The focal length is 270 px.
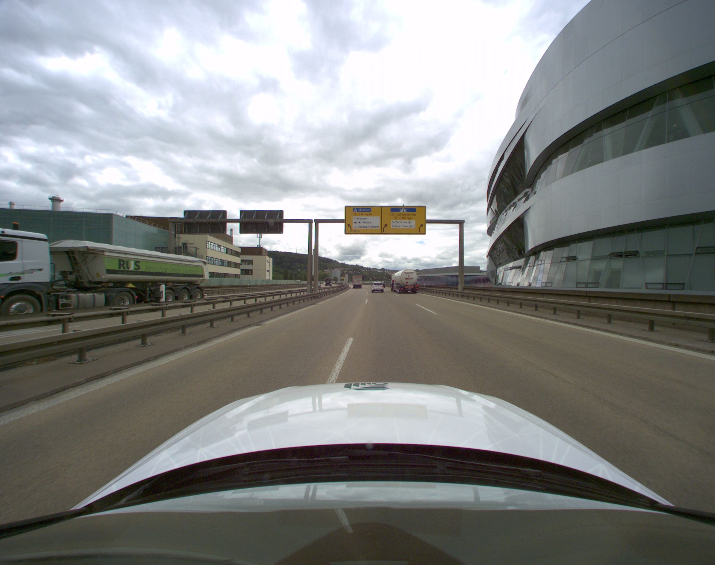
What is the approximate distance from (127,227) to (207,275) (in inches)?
2037

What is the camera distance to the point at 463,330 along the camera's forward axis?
27.1 feet

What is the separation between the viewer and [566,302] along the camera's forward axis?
1031 cm

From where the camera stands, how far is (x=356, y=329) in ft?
28.4

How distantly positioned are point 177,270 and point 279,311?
26.5ft

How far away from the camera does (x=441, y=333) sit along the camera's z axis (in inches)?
310

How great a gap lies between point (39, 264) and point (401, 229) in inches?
914

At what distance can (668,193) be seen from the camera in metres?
27.4

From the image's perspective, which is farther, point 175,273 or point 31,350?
point 175,273

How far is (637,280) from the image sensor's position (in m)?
29.5

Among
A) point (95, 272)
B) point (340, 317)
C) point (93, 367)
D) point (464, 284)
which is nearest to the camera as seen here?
point (93, 367)

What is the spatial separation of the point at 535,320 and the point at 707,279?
31.0 metres

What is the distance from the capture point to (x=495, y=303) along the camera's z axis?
17059 millimetres

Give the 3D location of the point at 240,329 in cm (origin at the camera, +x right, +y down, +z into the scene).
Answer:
(-413, 164, 908)

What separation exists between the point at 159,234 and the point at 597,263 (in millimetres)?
85806

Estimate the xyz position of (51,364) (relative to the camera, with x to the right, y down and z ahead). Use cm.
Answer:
(-568, 150, 488)

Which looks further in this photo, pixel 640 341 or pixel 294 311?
pixel 294 311

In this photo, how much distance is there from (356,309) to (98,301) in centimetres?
1196

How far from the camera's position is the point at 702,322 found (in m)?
6.00

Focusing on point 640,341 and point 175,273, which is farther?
point 175,273

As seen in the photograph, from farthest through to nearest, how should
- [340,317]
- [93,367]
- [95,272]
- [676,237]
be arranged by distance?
[676,237], [95,272], [340,317], [93,367]

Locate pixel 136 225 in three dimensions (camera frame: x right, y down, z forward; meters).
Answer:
(-48.35, -11.75, 57.35)

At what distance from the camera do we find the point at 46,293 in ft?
32.9
